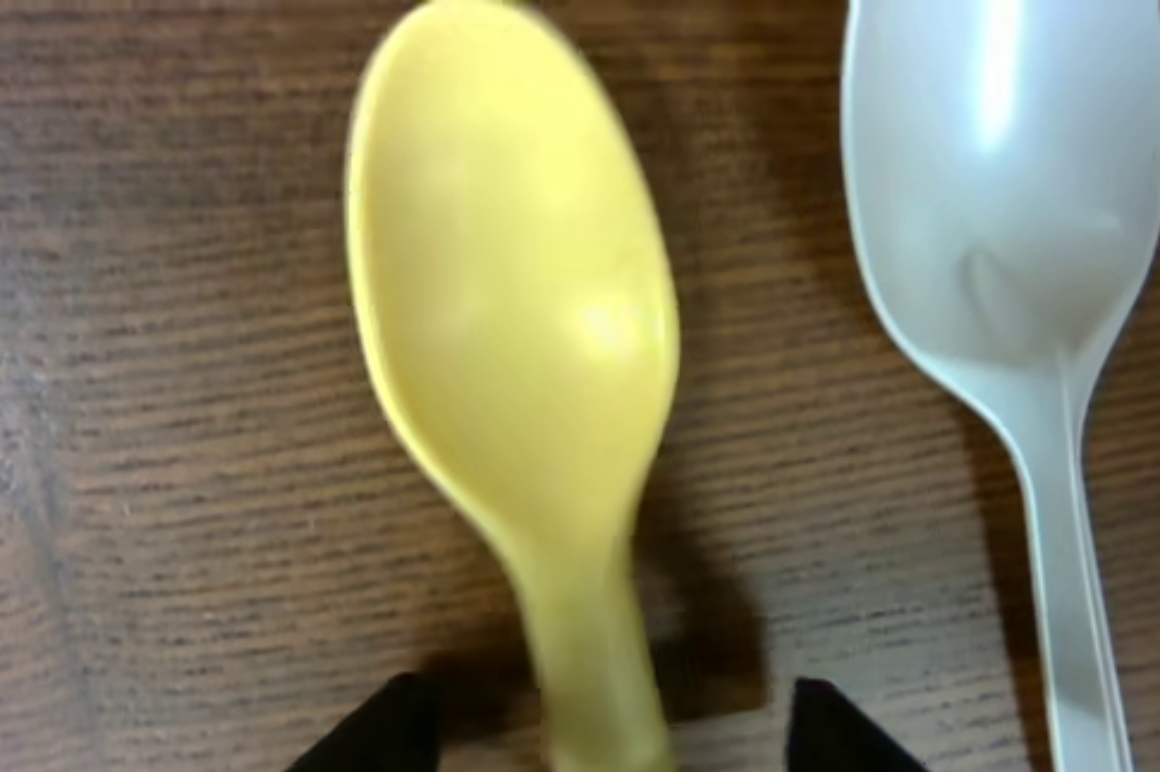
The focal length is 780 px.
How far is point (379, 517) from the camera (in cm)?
9.3
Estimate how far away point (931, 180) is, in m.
0.087
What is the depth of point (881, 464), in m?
0.100
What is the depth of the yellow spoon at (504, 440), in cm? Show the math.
Physical size ≈ 2.8 cm
Edges: (413, 457), (669, 410)
Size in pixels = √((669 - 413)² + (457 - 410)²) = 260 px
Distance = focal length × physical size / size in pixels = 780 × 2.8 / 260 = 8.4 cm
